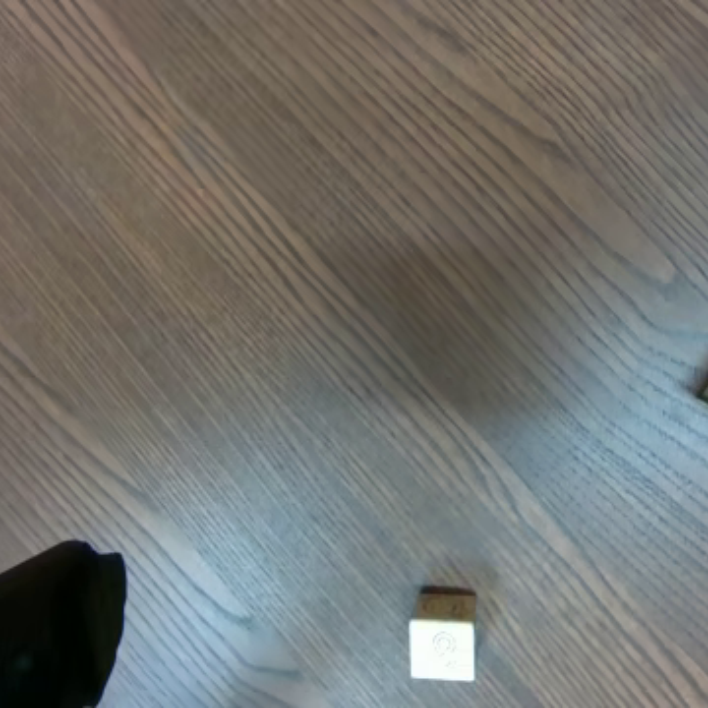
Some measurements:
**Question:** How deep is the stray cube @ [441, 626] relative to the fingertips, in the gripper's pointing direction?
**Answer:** approximately 0.143 m

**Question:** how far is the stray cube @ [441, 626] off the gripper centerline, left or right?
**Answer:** 0.013 m to the right

